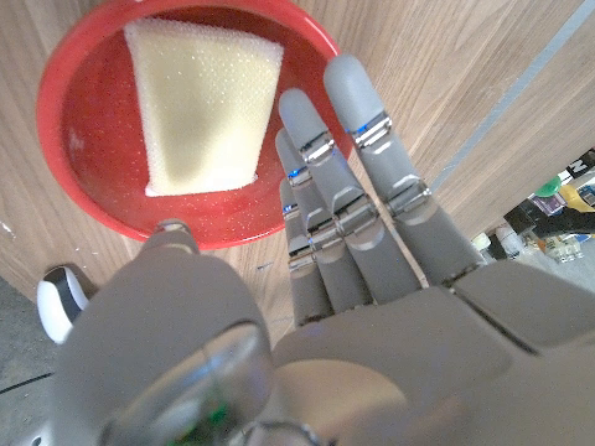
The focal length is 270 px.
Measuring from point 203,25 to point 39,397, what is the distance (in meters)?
0.880

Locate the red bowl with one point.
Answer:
(76,112)

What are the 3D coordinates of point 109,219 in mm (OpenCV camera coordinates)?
(-107, -1, 155)

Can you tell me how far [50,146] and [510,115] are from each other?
379 mm

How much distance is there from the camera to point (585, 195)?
3.331 ft

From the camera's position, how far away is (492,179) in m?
0.396

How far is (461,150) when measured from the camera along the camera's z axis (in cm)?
31.8

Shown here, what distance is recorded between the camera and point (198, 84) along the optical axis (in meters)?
0.140

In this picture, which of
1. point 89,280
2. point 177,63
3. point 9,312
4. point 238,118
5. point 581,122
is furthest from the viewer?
point 9,312

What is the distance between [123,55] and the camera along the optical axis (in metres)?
0.134

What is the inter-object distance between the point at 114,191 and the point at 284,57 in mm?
123

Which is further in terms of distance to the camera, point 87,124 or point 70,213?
point 70,213

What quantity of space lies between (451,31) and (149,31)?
0.640ft

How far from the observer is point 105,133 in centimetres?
15.2

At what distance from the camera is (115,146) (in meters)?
0.160

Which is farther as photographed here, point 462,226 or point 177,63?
point 462,226

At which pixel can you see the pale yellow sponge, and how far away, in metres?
(206, 105), 0.150 metres

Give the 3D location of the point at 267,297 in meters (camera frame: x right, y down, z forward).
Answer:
(-0.055, 0.125, 0.488)

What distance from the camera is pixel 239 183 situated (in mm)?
212
